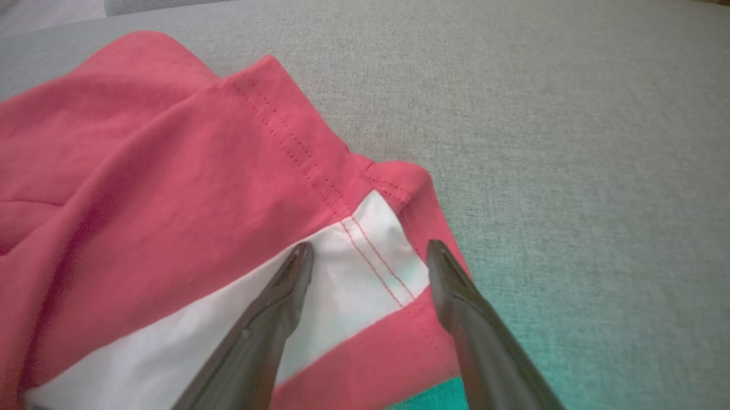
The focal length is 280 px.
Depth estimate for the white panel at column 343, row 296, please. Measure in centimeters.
I'd say 10.4 cm.
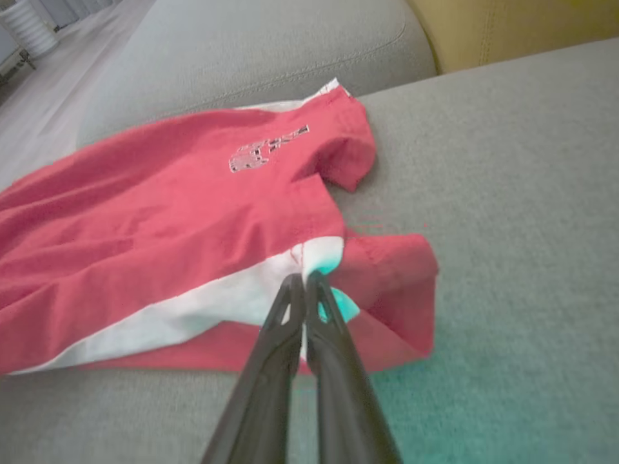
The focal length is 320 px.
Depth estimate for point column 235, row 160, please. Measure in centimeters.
I'd say 22.5 cm.
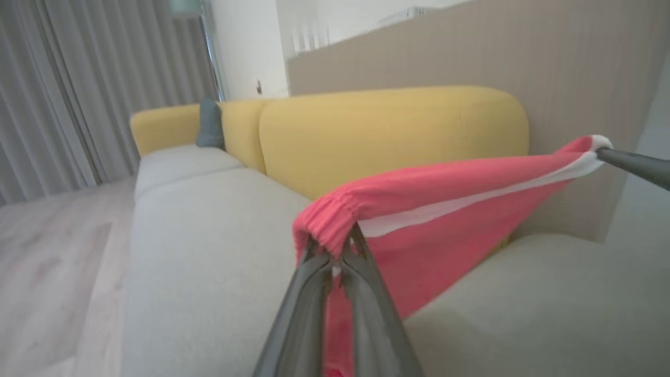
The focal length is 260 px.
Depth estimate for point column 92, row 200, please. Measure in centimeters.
I'd say 215.8 cm.
